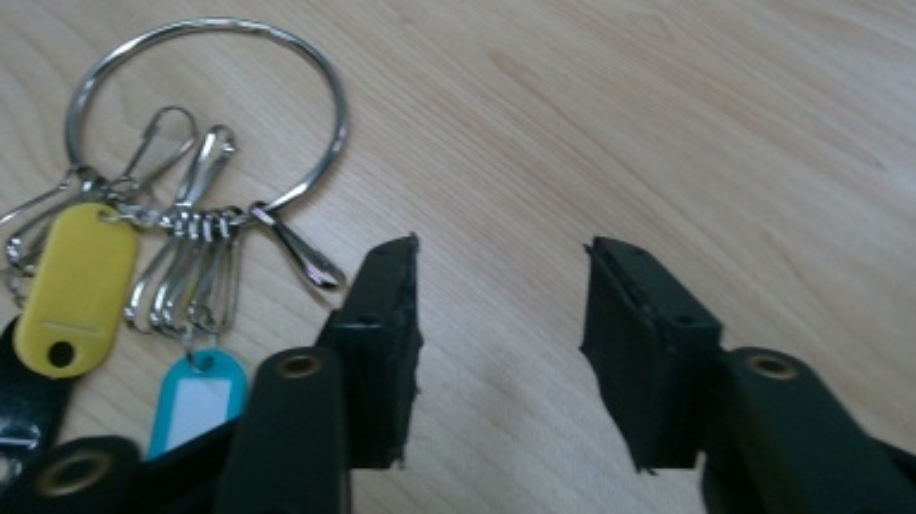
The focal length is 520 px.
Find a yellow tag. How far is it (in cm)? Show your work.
Pixel: (75, 276)
Endpoints: (52, 376), (106, 207)
Span in the image = sqrt((106 - 52)^2 + (376 - 207)^2) = 177 px
Real span: about 4.8 cm
Depth = focal length * real span / span in the image = 520 * 4.8 / 177 = 14.1 cm
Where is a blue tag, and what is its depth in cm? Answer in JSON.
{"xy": [194, 400], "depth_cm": 13.6}
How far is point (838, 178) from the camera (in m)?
0.191
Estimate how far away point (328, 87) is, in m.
0.184
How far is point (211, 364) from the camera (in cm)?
14.0
